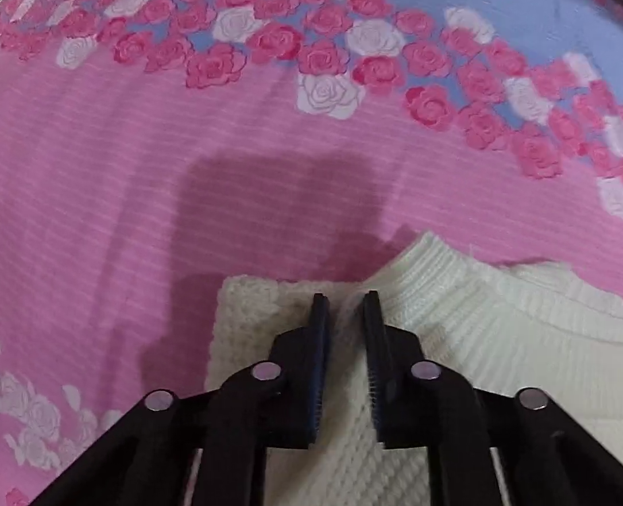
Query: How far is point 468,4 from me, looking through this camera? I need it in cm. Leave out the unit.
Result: 19.4
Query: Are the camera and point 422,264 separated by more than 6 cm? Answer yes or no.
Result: Yes
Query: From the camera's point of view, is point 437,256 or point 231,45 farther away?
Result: point 231,45
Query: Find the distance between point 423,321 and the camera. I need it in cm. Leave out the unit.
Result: 13.6
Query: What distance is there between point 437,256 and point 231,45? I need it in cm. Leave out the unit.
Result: 16.3
